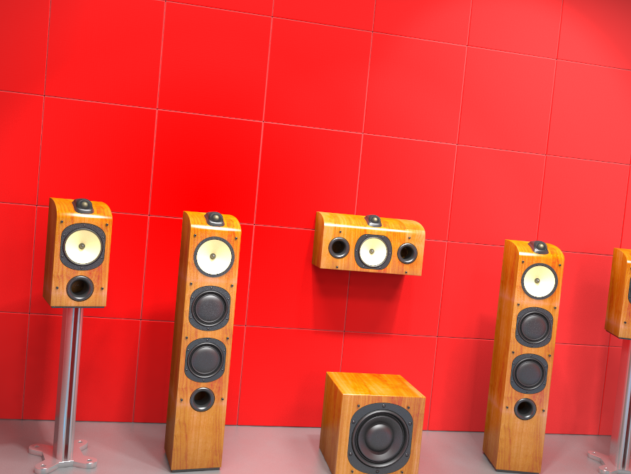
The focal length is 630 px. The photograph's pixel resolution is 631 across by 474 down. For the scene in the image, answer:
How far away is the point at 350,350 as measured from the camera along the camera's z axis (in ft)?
10.5

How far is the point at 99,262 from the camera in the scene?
2.44 meters

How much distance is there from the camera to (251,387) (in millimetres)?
3109

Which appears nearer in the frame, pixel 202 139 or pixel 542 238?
pixel 202 139

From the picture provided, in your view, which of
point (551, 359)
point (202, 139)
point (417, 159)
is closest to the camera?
point (551, 359)

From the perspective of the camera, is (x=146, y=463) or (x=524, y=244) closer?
(x=146, y=463)

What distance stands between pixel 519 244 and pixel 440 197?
527mm

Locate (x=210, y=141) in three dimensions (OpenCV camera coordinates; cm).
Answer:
(-50, -46, 301)

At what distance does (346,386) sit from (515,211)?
1358 mm

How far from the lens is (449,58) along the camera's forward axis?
3199mm

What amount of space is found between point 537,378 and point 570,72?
5.35ft

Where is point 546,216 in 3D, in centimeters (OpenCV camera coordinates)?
(123, -11, 334)

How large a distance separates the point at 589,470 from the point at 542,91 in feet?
6.22

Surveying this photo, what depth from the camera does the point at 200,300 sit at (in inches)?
98.0

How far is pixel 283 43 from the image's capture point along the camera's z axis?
3.05 metres

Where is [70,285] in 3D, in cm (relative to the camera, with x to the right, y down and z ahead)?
(-93, 18, 239)

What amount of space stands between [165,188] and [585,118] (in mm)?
2213

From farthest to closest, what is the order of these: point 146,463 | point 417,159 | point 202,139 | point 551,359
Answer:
1. point 417,159
2. point 202,139
3. point 551,359
4. point 146,463

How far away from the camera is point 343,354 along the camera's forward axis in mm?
3184

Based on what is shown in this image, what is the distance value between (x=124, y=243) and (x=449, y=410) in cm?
187

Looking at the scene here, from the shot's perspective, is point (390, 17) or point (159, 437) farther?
point (390, 17)

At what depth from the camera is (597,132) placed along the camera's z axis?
3366 mm

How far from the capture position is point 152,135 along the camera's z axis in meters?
2.96
